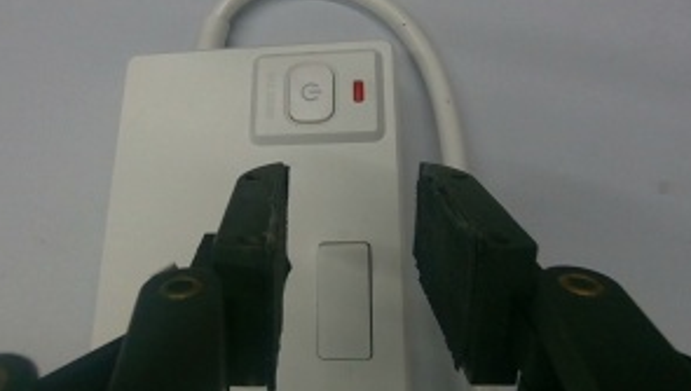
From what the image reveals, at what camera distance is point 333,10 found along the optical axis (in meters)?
0.18

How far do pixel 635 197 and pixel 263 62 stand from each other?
12.1 cm

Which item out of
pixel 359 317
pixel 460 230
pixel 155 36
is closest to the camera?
pixel 460 230

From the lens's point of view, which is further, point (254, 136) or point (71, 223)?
point (71, 223)

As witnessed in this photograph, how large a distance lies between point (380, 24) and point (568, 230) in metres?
0.09

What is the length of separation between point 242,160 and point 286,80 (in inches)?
1.08

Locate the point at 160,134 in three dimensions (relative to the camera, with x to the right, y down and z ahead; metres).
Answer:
(-0.056, -0.019, 0.150)

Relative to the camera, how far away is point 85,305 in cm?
16.3

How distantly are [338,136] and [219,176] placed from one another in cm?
3.6

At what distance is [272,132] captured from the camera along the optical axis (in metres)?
0.15

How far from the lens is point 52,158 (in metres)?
0.18

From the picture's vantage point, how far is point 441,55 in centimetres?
17.7

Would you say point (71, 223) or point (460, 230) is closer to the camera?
point (460, 230)

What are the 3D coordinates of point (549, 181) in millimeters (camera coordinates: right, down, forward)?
(63, -5, 164)

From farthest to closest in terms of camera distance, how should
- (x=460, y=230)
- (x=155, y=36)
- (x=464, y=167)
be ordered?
(x=155, y=36), (x=464, y=167), (x=460, y=230)

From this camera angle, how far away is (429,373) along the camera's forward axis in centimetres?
15.2

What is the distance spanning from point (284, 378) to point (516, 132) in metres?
0.10

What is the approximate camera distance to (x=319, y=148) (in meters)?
0.14

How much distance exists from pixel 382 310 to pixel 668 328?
8.4cm

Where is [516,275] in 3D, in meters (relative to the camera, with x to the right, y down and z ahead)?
(0.022, 0.010, 0.067)

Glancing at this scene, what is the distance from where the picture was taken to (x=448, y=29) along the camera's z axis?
0.588ft

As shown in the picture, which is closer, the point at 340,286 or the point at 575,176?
the point at 340,286

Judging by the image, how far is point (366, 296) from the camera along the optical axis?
0.13m
